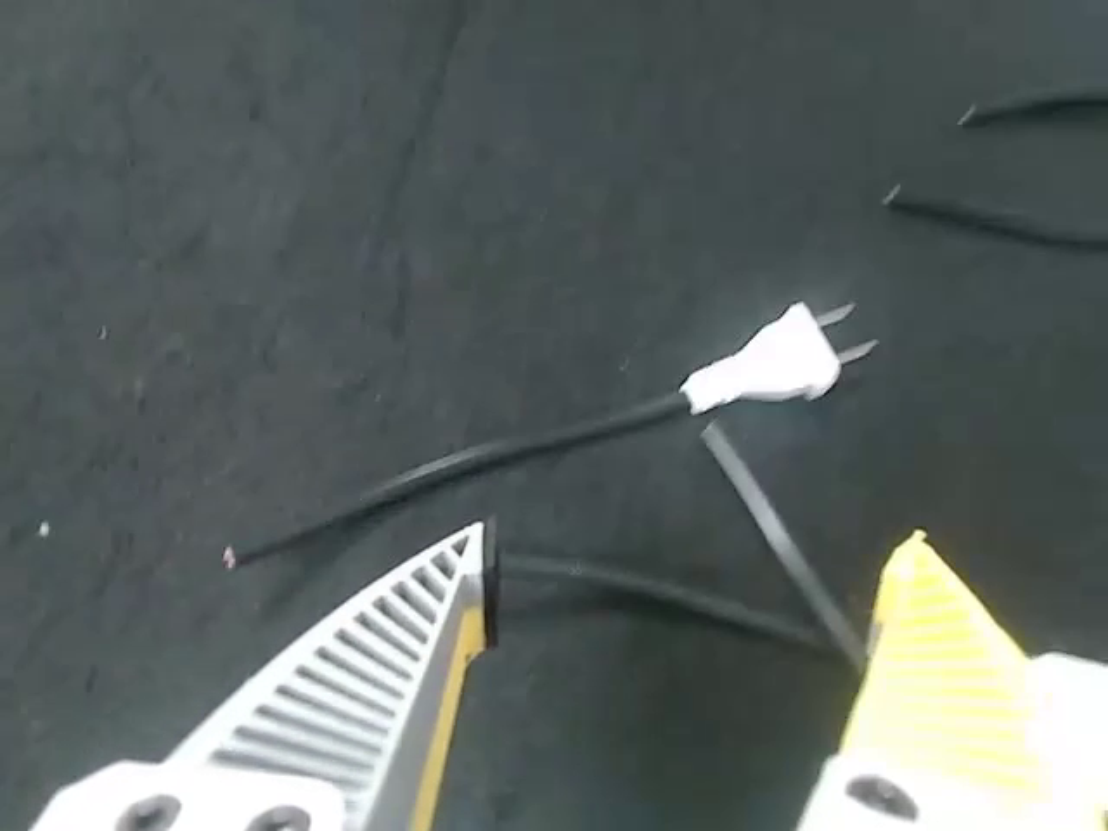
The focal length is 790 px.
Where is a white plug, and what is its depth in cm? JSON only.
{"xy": [790, 362], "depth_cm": 21.9}
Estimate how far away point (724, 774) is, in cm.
18.6
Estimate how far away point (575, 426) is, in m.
0.217
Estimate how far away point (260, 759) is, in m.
0.080
